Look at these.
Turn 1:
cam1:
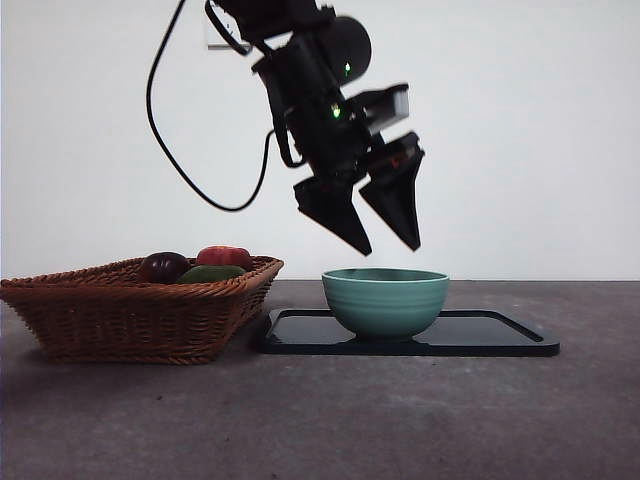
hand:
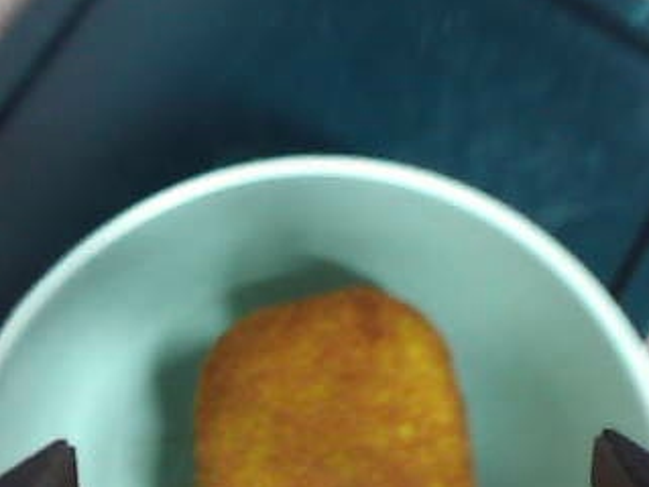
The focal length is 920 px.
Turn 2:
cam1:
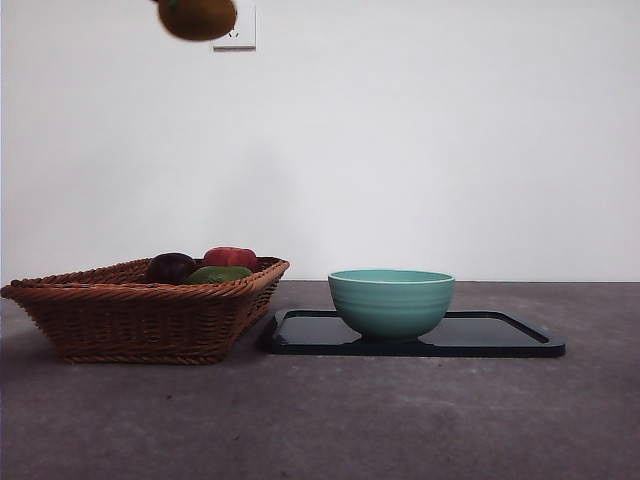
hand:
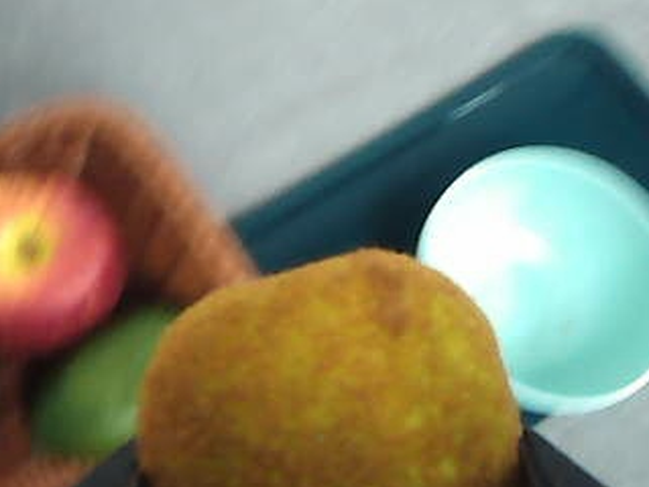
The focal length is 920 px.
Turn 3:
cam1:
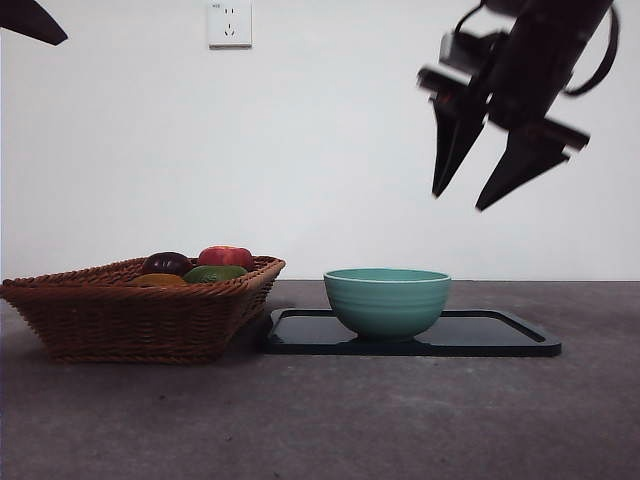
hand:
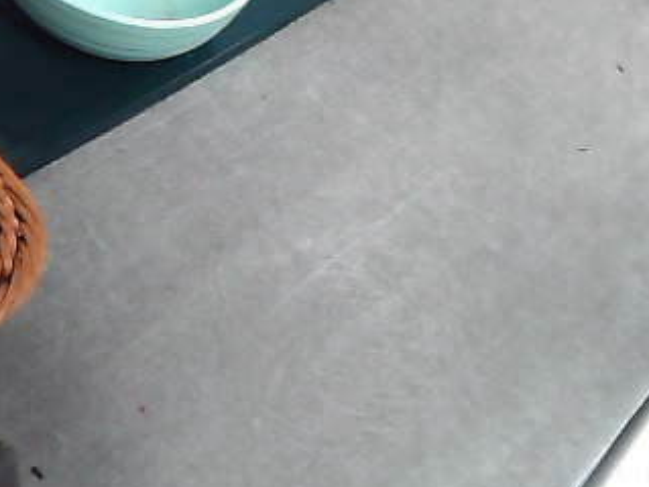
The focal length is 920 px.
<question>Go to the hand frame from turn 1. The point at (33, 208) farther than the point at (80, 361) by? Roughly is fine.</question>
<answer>35mm</answer>
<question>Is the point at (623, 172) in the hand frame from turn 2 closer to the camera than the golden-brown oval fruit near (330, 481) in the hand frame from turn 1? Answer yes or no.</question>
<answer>no</answer>
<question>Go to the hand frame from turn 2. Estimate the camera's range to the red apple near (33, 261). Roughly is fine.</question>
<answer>358mm</answer>
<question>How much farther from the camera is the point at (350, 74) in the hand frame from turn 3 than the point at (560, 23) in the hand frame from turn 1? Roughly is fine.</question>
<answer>230mm</answer>
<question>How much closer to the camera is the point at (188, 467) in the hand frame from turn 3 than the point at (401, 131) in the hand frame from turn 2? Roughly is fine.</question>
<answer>139mm</answer>
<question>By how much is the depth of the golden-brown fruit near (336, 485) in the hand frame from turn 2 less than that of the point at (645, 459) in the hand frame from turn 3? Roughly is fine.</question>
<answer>326mm</answer>
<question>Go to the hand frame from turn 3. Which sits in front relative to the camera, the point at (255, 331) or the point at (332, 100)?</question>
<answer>the point at (255, 331)</answer>
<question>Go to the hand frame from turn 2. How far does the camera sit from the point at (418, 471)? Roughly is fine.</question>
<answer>101mm</answer>
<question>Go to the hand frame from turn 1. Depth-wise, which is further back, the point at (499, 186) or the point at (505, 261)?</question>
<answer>the point at (499, 186)</answer>
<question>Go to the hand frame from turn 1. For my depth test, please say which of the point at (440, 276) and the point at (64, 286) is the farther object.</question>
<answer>the point at (440, 276)</answer>
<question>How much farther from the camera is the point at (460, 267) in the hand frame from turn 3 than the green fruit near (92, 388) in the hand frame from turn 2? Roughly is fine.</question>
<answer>73mm</answer>
